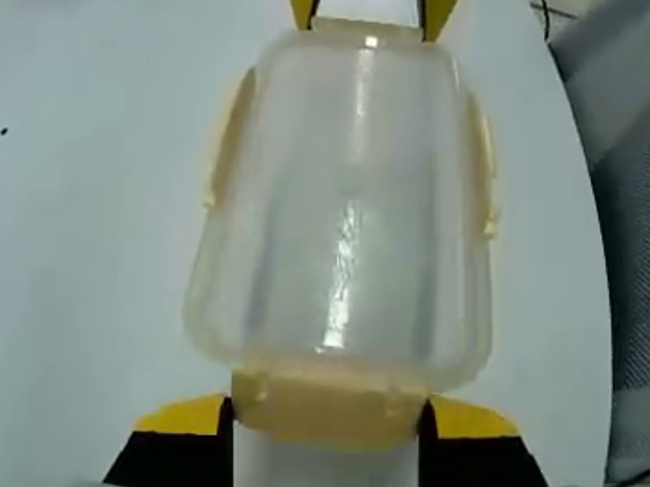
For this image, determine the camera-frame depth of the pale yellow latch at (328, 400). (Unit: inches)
Approximately 4.4 in.
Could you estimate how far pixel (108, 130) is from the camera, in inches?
About 11.8 in.
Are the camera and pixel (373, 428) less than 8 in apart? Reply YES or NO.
YES
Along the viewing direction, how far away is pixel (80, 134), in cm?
Depth: 30.1 cm.
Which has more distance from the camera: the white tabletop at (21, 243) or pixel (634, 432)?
Probably the white tabletop at (21, 243).
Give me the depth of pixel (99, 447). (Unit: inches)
Approximately 7.9 in.
